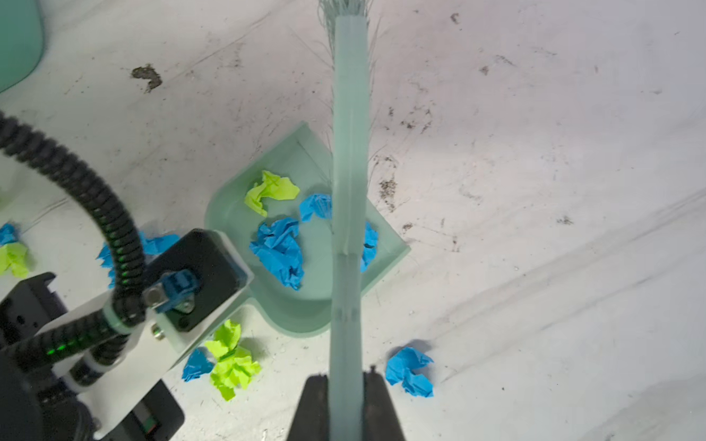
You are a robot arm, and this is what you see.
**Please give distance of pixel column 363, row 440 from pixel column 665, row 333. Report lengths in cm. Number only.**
35

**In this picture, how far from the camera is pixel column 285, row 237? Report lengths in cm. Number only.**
31

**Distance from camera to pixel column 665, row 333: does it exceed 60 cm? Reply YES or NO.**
NO

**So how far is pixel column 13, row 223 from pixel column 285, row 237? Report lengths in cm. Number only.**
26

